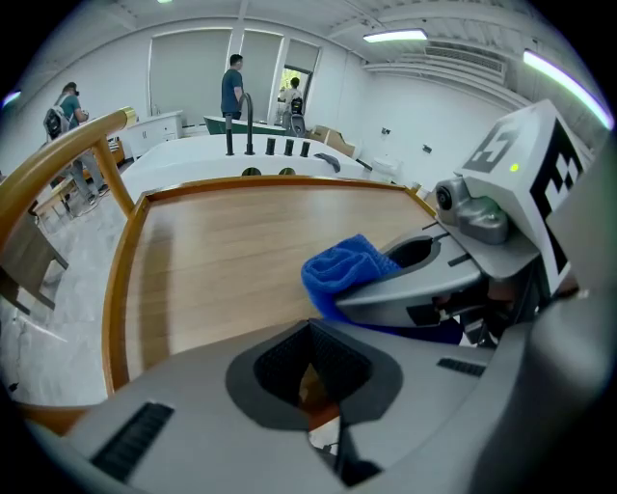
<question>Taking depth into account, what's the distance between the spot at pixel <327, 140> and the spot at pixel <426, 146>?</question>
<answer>203.4 cm</answer>
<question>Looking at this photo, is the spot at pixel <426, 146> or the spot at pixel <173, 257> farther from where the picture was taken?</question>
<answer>the spot at pixel <426, 146></answer>
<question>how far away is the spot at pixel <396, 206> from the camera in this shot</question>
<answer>31.7 cm</answer>
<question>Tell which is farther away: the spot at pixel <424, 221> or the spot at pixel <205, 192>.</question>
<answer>the spot at pixel <424, 221></answer>
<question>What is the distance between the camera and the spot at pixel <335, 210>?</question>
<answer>23.6 cm</answer>
